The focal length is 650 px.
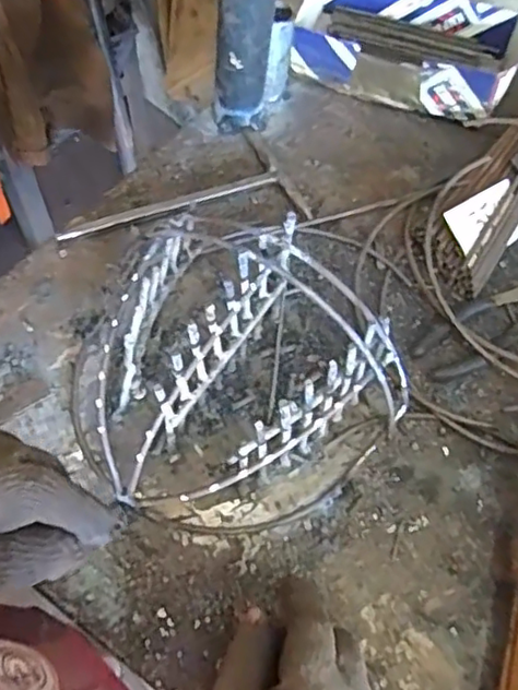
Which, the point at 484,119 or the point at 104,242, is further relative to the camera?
the point at 484,119

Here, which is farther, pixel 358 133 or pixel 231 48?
pixel 358 133

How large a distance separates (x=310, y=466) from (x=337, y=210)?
24.7 cm

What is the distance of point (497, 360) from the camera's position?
53.0 cm

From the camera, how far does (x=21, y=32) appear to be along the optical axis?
944 mm

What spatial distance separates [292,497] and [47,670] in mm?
200

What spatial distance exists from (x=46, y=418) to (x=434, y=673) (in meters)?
0.313

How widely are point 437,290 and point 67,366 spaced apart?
311 mm

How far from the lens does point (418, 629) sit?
1.472 ft

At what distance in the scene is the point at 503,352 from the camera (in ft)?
1.751

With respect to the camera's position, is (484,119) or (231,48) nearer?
(231,48)

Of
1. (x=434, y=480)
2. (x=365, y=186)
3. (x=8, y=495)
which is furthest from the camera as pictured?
(x=365, y=186)

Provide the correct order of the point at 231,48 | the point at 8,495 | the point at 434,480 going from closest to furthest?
the point at 8,495
the point at 434,480
the point at 231,48

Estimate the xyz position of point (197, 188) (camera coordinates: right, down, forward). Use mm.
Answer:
(-57, -148, 604)

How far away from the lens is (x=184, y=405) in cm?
45.8

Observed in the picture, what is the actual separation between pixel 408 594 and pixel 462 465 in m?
0.104

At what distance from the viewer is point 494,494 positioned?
49.3 cm

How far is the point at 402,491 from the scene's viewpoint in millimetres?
493

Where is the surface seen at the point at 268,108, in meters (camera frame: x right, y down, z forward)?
(0.010, -0.249, 0.664)

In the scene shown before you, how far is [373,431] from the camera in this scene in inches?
20.10

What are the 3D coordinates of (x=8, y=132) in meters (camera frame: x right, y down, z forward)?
(-0.415, -0.355, 1.073)

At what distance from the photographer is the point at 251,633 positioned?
0.400 meters

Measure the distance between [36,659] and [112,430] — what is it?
17.9 centimetres
